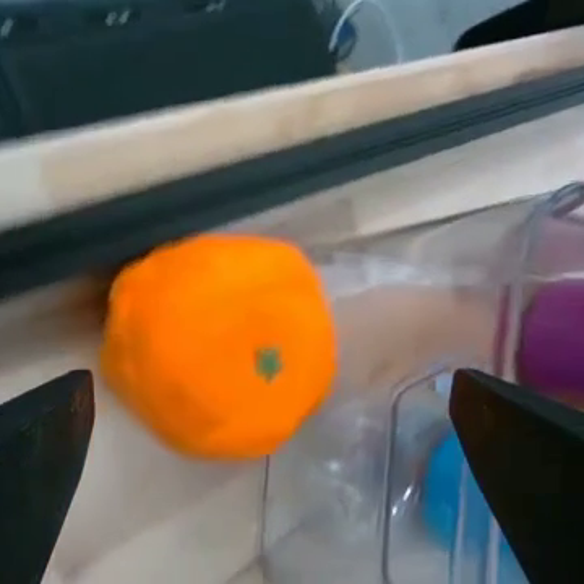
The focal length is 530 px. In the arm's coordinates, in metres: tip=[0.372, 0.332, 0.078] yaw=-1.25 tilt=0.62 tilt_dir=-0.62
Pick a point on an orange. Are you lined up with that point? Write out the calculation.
Orange: pixel (221, 343)
Going straight down, the gripper lands at: (205, 369)
Offset right in the image ≈ 0.004 m
Offset up in the image ≈ 0.007 m
Image right, in the arm's axes = (cos(yaw), sin(yaw)) = (cos(-1.25), sin(-1.25)) = (0.315, -0.949)
Image up, in the arm's axes = (-sin(yaw), cos(yaw)) = (0.949, 0.315)
Move = offset right * image right + offset up * image up = 0.004 * (0.315, -0.949) + 0.007 * (0.949, 0.315) = (0.008, -0.002) m
New position = tip + move = (0.372, 0.332) + (0.008, -0.002) = (0.380, 0.330) m
Distance to move = sqrt(0.008^2 + (-0.002)^2) = 0.008 m
Lined up (within 0.02 m)? 0.008 < 0.02, so yes
